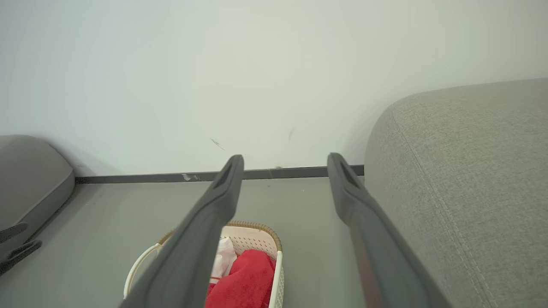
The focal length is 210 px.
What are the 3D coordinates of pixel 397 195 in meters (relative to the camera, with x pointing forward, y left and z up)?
(0.288, -0.168, -0.059)

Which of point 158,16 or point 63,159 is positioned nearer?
point 158,16

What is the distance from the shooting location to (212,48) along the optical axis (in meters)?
0.51

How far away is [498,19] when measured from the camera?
0.37m

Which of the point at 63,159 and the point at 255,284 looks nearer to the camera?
the point at 255,284

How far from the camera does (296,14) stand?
43.6 cm

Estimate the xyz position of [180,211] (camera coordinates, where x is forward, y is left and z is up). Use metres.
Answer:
(0.748, 0.329, -0.207)

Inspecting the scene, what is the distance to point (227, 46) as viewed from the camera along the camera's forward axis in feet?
1.65

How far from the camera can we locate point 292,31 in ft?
1.50

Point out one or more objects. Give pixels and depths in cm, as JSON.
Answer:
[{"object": "seat", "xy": [471, 170], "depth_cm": 22.0}, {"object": "basket", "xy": [261, 226], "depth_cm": 44.6}, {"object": "clothing", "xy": [246, 284], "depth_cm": 41.5}]

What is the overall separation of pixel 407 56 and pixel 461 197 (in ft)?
1.18

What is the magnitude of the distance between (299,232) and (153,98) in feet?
1.90

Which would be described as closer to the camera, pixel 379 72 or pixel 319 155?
pixel 379 72

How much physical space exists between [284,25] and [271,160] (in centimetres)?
40.1

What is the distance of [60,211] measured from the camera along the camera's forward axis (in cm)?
87.7

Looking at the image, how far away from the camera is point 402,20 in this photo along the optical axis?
0.41 m

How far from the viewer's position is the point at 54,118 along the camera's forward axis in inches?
30.35

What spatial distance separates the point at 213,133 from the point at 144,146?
0.31 m
